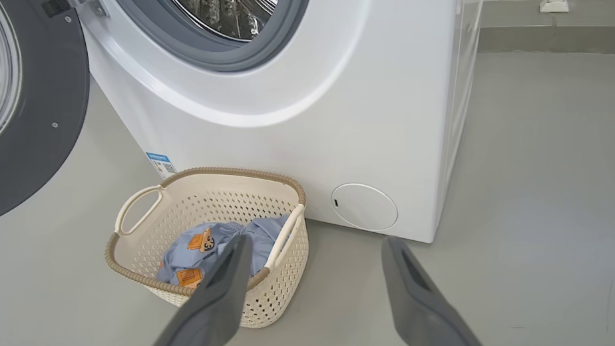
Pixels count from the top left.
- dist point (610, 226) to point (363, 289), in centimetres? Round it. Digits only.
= 37
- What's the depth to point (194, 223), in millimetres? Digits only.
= 614
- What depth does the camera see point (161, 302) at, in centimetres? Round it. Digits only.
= 55
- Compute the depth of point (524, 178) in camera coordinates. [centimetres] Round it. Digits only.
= 57
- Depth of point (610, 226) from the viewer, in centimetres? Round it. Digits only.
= 46
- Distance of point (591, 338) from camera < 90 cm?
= Yes.
